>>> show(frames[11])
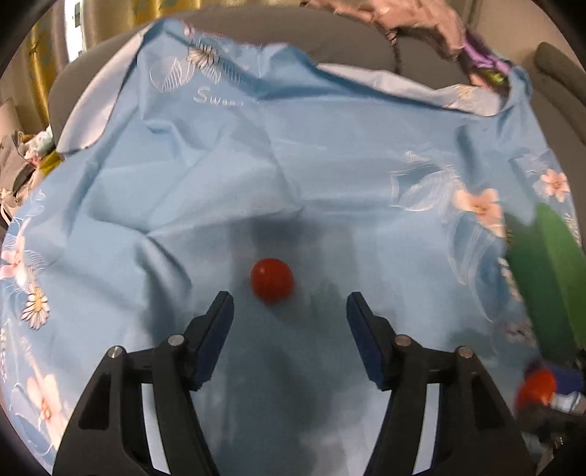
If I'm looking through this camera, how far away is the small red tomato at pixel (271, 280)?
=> About 134 millimeters.
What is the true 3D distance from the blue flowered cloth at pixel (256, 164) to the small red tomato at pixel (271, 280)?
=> About 96 millimeters.
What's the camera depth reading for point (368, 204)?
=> About 170 millimeters.
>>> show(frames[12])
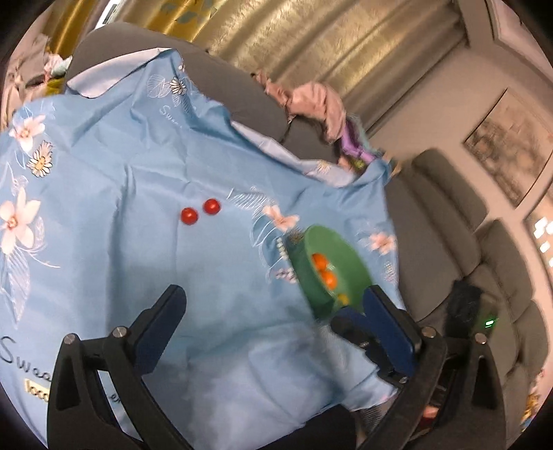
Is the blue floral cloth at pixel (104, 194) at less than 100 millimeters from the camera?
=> No.
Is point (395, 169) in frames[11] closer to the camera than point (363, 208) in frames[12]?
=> Yes.
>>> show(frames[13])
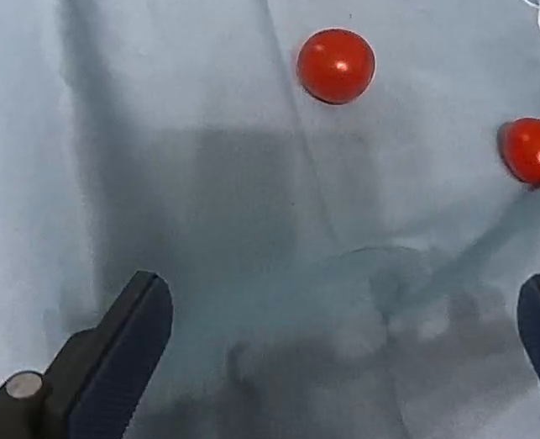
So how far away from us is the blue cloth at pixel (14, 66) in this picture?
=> About 188 millimeters.
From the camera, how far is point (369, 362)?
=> About 142 millimeters.
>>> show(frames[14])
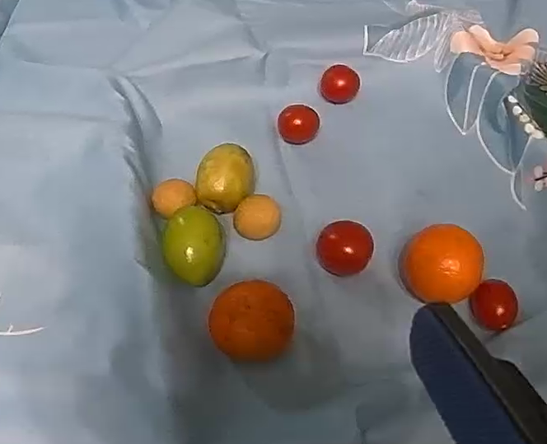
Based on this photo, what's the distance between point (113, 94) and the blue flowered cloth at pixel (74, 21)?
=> About 163 millimeters.
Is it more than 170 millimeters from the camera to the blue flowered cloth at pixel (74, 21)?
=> Yes.
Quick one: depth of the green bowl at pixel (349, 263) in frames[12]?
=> About 468 millimeters.
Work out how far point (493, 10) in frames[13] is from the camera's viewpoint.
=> About 252 millimeters.
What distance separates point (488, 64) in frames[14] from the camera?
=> About 363 millimeters.
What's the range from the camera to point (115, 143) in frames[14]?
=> About 298 millimeters.
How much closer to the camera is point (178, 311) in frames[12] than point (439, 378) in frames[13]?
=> 53 millimeters.
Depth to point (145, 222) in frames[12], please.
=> About 259 millimeters.
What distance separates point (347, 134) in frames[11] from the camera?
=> About 266 millimeters.
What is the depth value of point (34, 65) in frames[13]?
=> About 179 millimeters.
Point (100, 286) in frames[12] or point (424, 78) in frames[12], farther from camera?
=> Point (424, 78) in frames[12].
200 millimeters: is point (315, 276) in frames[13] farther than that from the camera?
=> No.
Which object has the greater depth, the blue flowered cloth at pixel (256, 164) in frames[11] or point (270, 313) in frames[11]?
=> The blue flowered cloth at pixel (256, 164) in frames[11].
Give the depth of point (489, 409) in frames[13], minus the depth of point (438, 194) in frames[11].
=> -36 millimeters.
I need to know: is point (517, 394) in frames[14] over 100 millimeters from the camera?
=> No.
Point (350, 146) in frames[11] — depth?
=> About 245 millimeters.
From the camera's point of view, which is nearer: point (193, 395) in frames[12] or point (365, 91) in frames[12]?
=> Point (193, 395) in frames[12].
